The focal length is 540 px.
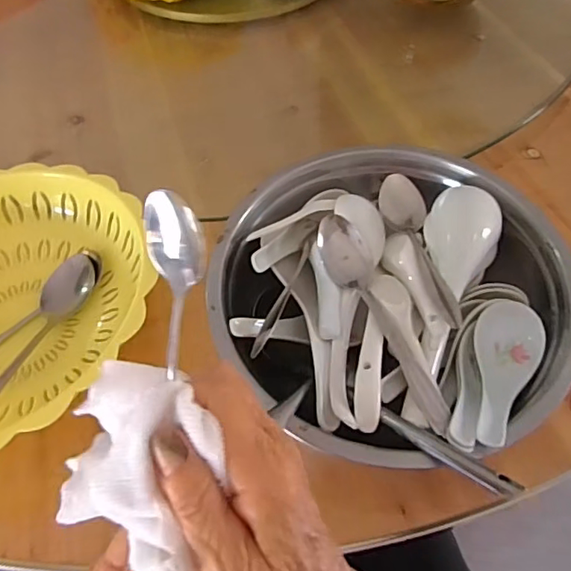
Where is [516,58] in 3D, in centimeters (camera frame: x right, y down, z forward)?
(28.2, -27.9, 61.2)

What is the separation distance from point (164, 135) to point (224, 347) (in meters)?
0.305

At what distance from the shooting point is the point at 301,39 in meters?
0.667

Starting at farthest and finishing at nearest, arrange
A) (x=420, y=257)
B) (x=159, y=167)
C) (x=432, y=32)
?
(x=432, y=32)
(x=159, y=167)
(x=420, y=257)

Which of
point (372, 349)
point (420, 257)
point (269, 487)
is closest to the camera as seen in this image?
point (269, 487)

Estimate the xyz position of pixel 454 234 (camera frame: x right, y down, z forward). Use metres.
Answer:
(0.130, -0.041, 0.401)

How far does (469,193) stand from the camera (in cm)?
41.9

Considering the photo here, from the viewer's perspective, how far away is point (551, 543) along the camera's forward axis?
984mm

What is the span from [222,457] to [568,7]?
2.337 ft

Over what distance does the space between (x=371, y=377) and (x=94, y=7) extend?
0.673 m

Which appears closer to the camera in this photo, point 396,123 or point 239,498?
point 239,498

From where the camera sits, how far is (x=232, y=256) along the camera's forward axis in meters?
0.418

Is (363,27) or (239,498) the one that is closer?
(239,498)

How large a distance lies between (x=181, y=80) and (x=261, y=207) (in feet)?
0.975

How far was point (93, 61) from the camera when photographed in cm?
65.4

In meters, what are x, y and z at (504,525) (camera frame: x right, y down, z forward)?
(0.384, 0.407, 0.990)

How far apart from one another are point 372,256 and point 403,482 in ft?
0.513

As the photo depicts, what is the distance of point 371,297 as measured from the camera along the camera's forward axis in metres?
0.393

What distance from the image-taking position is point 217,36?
26.71 inches

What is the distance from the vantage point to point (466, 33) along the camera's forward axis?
65.5 centimetres

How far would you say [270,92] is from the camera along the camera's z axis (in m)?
0.614

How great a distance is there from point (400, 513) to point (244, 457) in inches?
7.80

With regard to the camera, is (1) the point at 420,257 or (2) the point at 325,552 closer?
(2) the point at 325,552
